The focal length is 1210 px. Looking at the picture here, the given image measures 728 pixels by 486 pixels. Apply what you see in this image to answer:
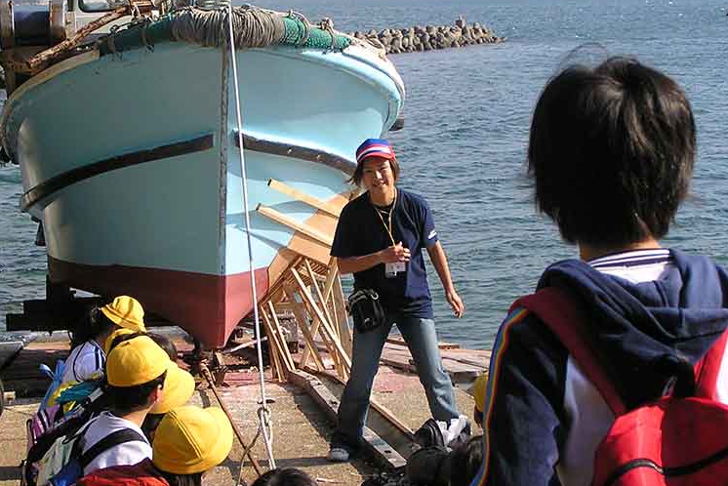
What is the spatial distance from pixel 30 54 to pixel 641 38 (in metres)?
73.8

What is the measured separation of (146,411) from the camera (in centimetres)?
403

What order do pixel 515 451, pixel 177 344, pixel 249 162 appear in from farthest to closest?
pixel 177 344
pixel 249 162
pixel 515 451

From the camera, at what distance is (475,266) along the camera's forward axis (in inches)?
658

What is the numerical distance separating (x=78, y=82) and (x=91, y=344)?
3708mm

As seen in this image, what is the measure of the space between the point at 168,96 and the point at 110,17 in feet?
2.96

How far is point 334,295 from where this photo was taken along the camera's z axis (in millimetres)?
9170

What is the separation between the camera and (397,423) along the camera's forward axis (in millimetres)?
6607

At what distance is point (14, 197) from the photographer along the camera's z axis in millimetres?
23527

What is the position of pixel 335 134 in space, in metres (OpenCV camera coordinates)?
(-0.21, -0.79, 8.84)

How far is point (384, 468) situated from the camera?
5983 mm

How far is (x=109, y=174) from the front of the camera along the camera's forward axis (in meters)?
8.65

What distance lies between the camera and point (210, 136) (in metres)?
8.08

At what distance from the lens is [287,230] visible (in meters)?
8.66

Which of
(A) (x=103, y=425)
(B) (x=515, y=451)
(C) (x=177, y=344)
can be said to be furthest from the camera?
(C) (x=177, y=344)

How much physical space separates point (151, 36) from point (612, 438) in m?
6.59

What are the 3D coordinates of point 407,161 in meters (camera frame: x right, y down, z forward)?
(0.95, -1.79, 26.60)

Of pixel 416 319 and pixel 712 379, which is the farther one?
pixel 416 319

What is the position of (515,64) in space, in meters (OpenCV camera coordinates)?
(7.28, -8.54, 58.17)

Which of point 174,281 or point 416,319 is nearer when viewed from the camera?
point 416,319

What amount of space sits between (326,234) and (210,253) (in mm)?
1067

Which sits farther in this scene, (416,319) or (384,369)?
(384,369)

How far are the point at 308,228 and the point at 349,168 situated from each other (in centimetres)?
63
